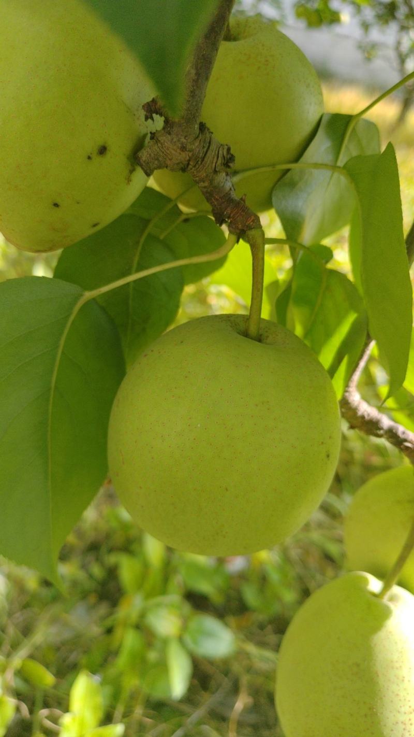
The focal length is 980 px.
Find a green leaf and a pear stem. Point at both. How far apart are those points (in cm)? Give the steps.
Green leaf: at (120, 262), depth ~ 34.6 cm
Pear stem: at (256, 281), depth ~ 29.5 cm
Offset in the image plane ~ 4.6 cm
Depth offset = 34.6 - 29.5 = 5.1 cm
Total distance = sqrt(offset in the image plane**2 + depth offset**2) = sqrt(4.6**2 + 5.1**2) = 6.9 cm
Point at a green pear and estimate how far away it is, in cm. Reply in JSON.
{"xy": [223, 436], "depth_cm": 27.4}
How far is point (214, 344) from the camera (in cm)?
28.6
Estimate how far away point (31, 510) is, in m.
0.293
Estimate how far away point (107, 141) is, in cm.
26.4
